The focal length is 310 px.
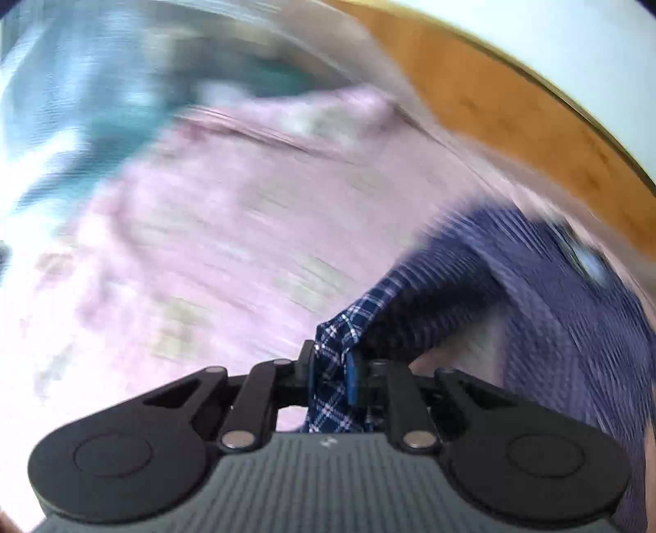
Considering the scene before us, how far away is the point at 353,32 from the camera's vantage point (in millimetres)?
391

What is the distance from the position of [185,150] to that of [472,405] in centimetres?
36.0

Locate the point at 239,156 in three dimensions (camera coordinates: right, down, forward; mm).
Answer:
(-104, -144, 312)

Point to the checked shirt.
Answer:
(533, 295)

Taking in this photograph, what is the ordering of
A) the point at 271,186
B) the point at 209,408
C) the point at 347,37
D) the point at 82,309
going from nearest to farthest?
the point at 209,408
the point at 82,309
the point at 271,186
the point at 347,37

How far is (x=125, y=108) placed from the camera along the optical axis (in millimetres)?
314

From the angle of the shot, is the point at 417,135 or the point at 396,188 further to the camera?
the point at 417,135

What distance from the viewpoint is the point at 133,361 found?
170 millimetres

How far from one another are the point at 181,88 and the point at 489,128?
55.2 centimetres

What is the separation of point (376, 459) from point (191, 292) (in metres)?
0.195

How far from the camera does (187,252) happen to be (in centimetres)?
22.8

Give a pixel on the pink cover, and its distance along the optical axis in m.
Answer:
(213, 229), 0.248 m

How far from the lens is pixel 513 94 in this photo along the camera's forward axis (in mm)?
407

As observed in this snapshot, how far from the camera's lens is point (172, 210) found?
0.248 metres

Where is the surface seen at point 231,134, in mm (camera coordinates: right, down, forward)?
(-126, -187, 334)

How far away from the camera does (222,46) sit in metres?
0.370

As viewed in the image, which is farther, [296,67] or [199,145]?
[296,67]

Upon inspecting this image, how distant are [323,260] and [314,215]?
54 mm

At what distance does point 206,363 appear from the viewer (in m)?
0.186
